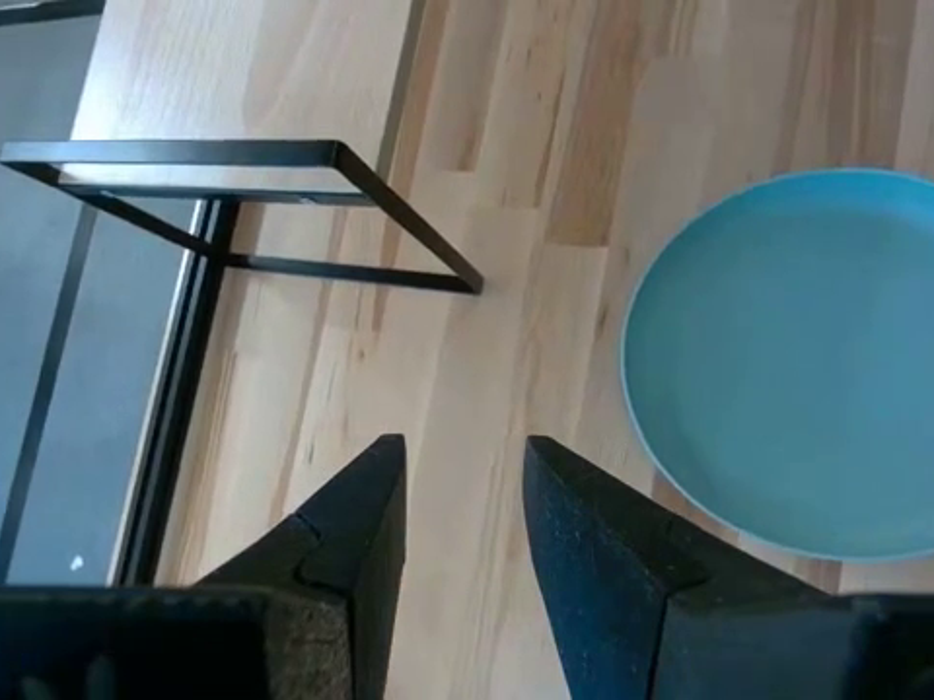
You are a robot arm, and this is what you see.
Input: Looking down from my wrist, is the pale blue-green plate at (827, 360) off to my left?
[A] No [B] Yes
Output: A
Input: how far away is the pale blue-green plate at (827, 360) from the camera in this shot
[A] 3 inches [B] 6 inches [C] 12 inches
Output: C
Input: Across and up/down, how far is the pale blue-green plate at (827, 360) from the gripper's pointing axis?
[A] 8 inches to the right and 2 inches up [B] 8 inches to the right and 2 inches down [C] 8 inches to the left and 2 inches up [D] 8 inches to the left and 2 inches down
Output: B
